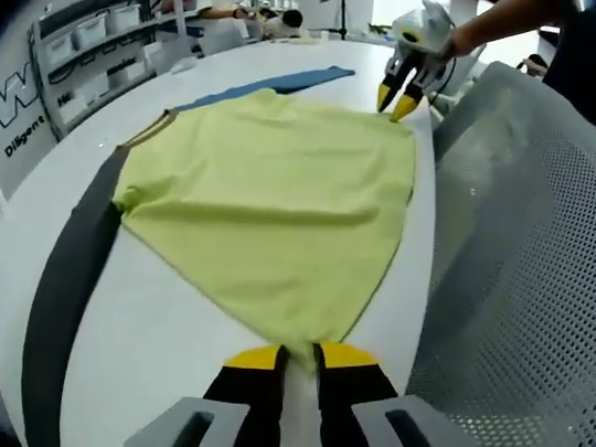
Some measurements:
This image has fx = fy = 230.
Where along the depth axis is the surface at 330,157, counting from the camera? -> About 23.6 cm.
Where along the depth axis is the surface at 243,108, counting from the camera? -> About 33.1 cm.
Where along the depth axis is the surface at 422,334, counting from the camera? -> About 12.0 cm.
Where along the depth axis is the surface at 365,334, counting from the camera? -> About 12.1 cm.
